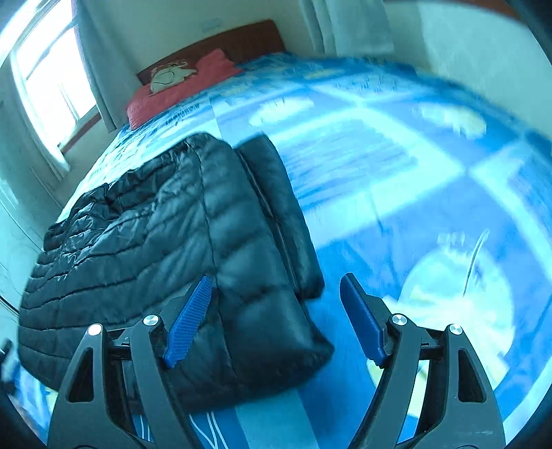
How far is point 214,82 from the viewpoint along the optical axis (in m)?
1.015

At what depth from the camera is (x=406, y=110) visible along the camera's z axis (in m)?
0.256

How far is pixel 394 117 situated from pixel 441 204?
0.580 ft

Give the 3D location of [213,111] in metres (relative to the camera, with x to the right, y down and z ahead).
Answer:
(-0.174, -0.308, 0.514)

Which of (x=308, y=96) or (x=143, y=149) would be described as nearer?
(x=308, y=96)

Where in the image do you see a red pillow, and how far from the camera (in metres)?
(186,86), 1.015 metres

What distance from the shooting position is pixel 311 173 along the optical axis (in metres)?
0.217

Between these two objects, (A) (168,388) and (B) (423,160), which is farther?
(B) (423,160)

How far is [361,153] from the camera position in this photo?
21.5 centimetres

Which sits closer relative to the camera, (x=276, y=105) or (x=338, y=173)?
(x=338, y=173)

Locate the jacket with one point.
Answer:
(156,248)

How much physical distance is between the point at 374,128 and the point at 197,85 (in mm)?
1198

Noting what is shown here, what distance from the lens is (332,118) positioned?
28.8 centimetres

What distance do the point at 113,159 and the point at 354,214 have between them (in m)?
0.977

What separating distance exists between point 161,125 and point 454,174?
0.881 m

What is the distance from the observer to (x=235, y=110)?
1.491 feet

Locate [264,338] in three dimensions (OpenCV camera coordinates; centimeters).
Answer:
(-0.6, 5.9, 9.6)

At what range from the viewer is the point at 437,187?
0.155m

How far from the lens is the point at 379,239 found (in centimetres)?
14.5
